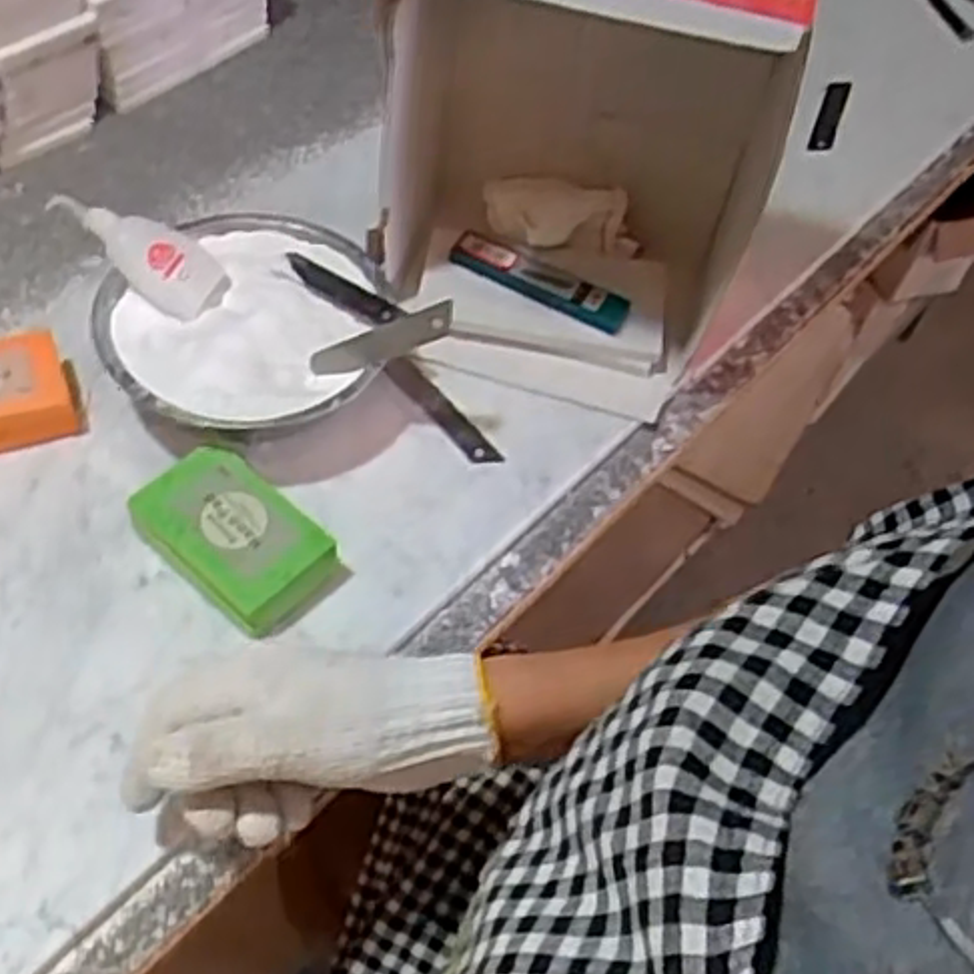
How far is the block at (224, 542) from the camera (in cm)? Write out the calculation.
Opposite edges: (164, 471), (311, 607)
True span ≈ 10.1 cm
Span in pixels = √((311 − 164)² + (607 − 471)²) = 200 px
Focal length ≈ 1130 px
Distance = focal length × true span / span in pixels = 1130 × 10.1 / 200 = 57.1 cm
